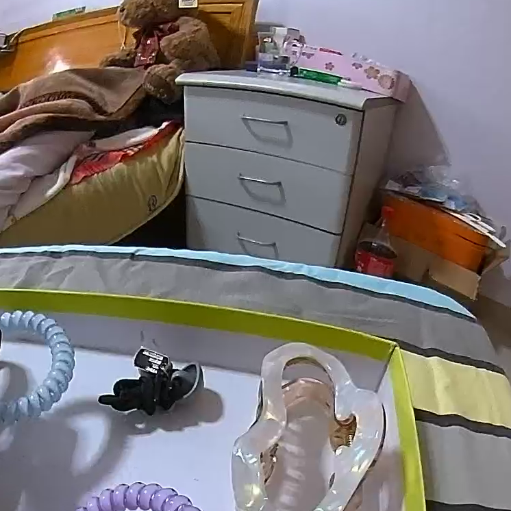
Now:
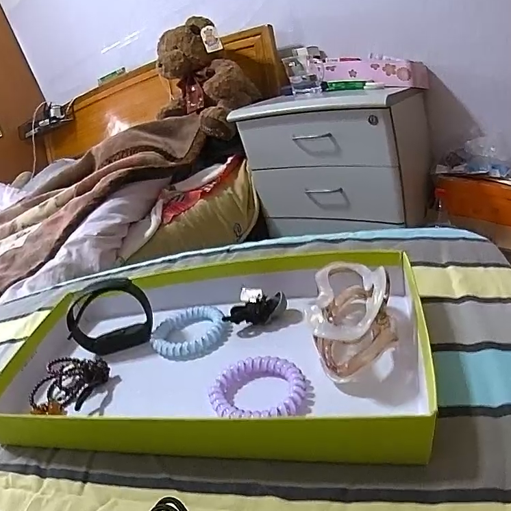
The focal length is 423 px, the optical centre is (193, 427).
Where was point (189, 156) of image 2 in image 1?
[121, 112]
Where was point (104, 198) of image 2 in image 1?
[12, 144]
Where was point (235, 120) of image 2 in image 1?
[184, 84]
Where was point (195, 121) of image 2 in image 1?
[139, 76]
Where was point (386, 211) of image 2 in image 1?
[324, 217]
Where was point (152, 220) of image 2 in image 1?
[59, 177]
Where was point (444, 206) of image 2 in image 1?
[388, 225]
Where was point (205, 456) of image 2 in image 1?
out of view
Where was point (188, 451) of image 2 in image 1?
out of view
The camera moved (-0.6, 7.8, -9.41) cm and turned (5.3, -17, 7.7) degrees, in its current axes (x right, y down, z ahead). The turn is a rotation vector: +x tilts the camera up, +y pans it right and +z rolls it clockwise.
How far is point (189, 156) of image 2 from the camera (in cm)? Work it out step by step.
Match in image 1: (121, 112)
Lens distortion: too large to triangulate
Depth ≈ 96.3 cm
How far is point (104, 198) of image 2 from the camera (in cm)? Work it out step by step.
Match in image 1: (12, 144)
Lens distortion: too large to triangulate
Depth ≈ 82.2 cm
